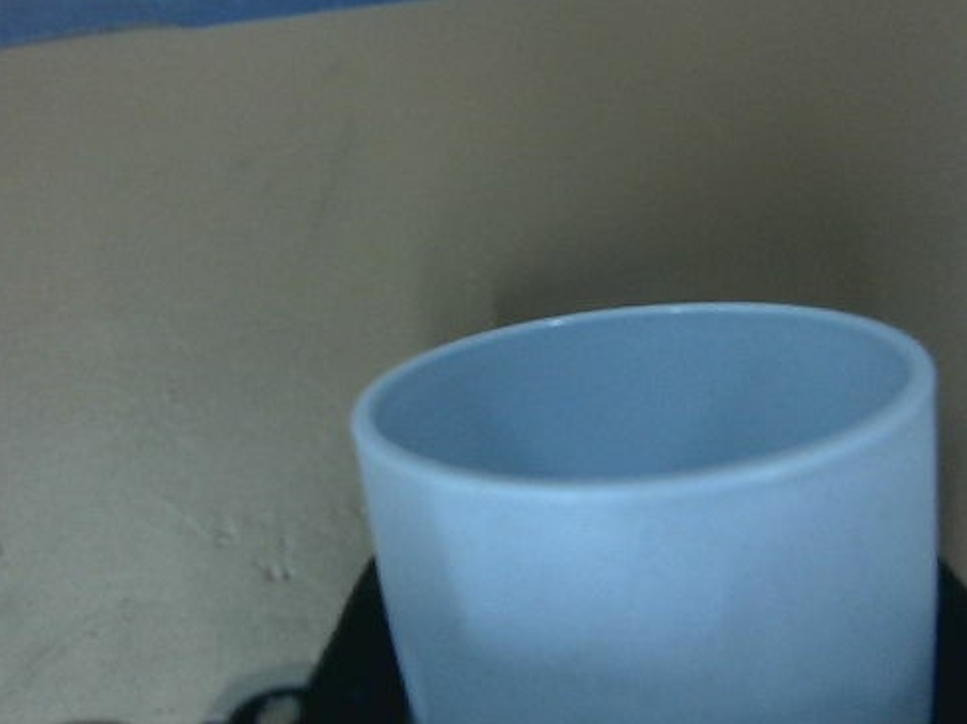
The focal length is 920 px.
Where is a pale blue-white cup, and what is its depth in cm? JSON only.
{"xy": [652, 515], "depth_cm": 9.8}
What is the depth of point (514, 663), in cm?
10.5
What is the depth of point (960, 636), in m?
0.12
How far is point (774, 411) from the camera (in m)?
0.15
